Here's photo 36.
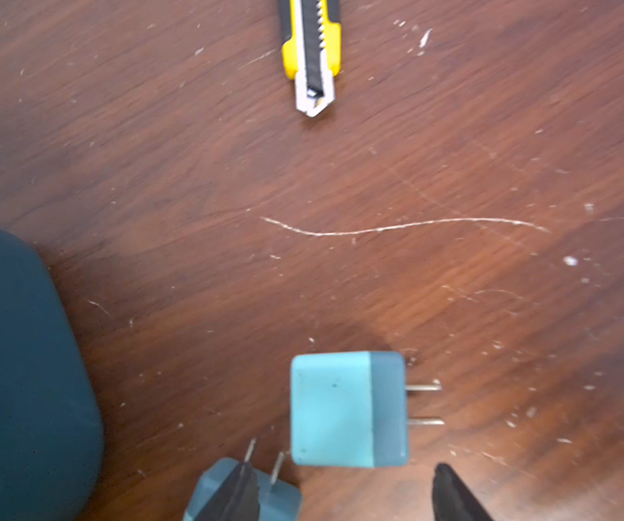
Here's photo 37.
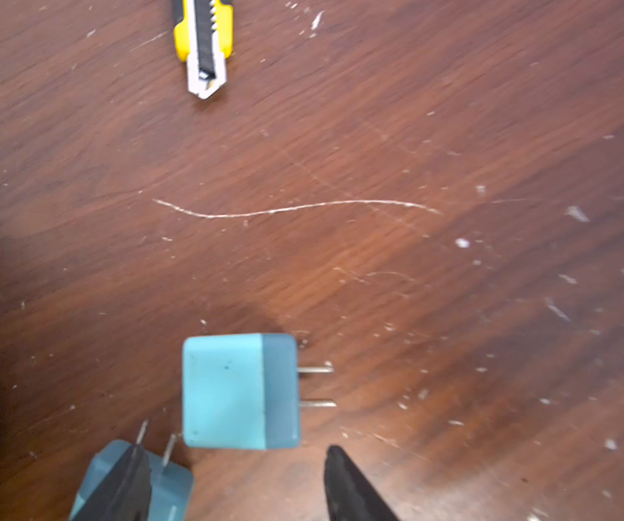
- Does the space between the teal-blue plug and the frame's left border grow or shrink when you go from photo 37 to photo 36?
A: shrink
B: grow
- B
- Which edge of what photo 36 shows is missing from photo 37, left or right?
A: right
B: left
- B
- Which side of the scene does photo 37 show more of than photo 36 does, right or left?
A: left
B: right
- B
